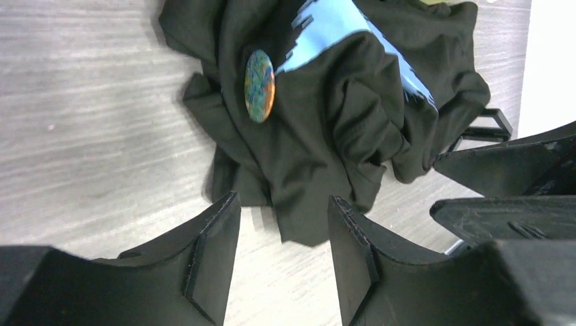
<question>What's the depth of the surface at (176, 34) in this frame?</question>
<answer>approximately 17.1 cm</answer>
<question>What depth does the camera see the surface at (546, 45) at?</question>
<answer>approximately 57.2 cm</answer>
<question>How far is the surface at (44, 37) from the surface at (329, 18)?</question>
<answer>approximately 15.1 cm</answer>
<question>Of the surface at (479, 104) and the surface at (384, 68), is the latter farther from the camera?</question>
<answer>no</answer>
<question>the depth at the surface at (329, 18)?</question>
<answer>approximately 16.0 cm</answer>
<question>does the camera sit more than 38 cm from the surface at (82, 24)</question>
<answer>no</answer>
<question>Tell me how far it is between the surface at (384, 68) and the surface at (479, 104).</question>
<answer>approximately 29.0 cm</answer>
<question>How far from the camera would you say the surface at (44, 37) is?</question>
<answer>approximately 15.1 cm</answer>
